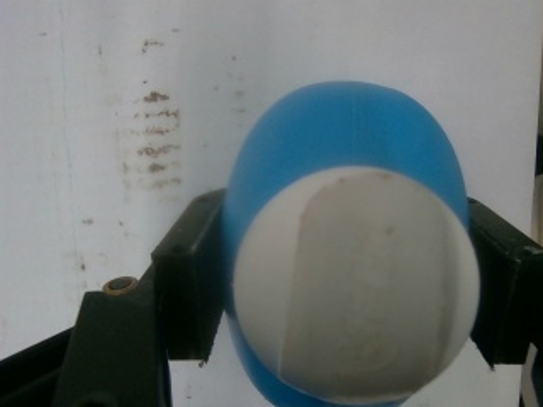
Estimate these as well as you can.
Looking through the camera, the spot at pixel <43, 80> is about 250mm away.
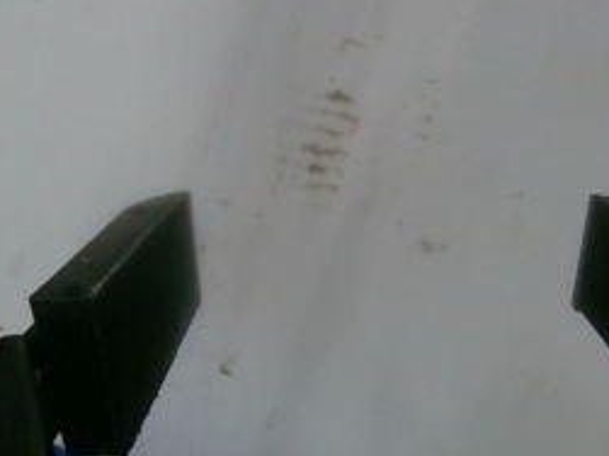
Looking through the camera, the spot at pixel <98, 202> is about 342mm away.
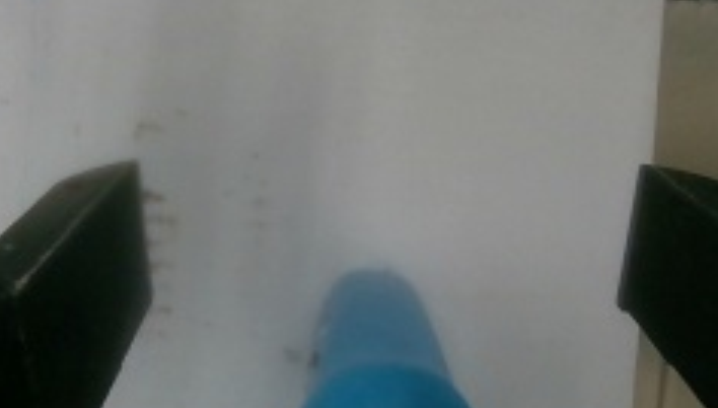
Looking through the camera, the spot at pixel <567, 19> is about 313mm away.
